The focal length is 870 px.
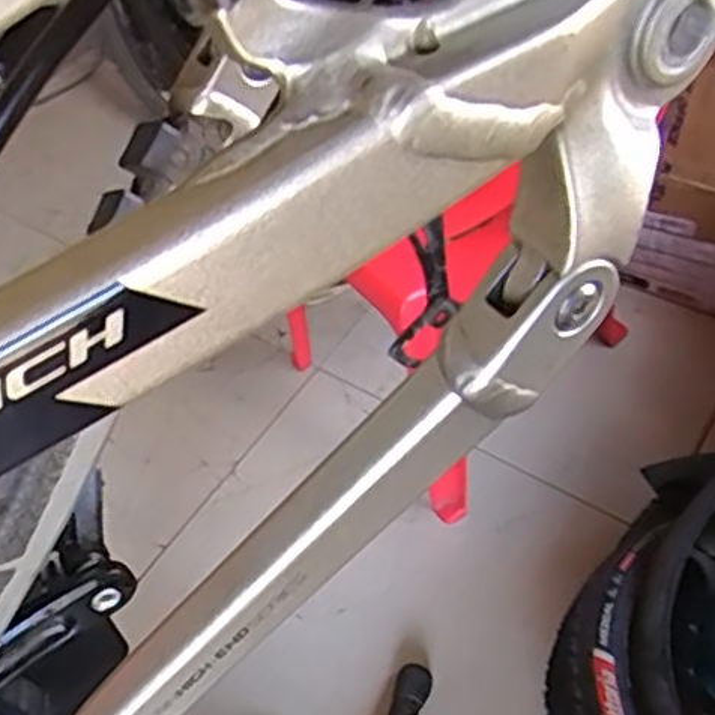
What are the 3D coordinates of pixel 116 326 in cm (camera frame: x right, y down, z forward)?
(-4.0, -0.5, 14.9)

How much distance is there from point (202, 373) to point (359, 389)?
0.262m

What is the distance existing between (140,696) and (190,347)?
0.496ft

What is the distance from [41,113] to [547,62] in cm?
187.5

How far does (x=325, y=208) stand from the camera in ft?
0.504

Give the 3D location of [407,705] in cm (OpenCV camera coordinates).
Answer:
(6.3, 43.9, 106.2)

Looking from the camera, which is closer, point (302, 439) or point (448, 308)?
point (448, 308)

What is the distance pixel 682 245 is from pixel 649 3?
121.0 cm

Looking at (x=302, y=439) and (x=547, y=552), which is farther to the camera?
(x=302, y=439)

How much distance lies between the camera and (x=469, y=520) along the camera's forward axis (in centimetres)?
124.4

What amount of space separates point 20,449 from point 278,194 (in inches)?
2.53

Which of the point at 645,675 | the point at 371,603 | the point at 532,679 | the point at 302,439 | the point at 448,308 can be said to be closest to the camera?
the point at 448,308

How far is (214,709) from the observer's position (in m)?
1.129

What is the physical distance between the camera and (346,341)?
149.3 centimetres

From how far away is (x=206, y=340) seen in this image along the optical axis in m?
0.159

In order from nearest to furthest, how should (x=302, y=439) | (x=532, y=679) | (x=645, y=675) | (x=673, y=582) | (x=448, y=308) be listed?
(x=448, y=308) < (x=645, y=675) < (x=673, y=582) < (x=532, y=679) < (x=302, y=439)

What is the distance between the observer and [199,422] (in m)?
1.384

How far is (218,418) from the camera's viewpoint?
1.390 meters

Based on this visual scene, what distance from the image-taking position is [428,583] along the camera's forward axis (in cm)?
119.1

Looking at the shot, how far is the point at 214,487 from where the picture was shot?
132.8 centimetres

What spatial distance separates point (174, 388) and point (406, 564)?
48.4cm

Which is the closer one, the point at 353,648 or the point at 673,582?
the point at 673,582

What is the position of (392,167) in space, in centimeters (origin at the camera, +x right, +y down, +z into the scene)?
(0.6, -3.3, 15.6)
